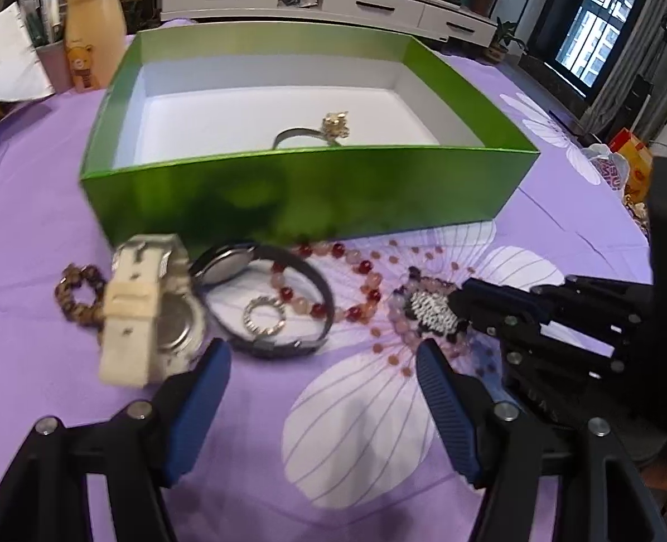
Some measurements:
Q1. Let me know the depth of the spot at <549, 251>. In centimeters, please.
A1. 25.9 centimeters

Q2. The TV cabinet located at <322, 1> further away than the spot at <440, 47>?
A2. nope

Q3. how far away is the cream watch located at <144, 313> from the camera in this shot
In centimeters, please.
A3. 10.6 centimeters

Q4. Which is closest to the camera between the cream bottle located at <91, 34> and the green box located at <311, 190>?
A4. the green box

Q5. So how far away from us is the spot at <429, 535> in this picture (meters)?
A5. 0.127 meters

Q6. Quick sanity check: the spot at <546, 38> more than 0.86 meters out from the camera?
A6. yep

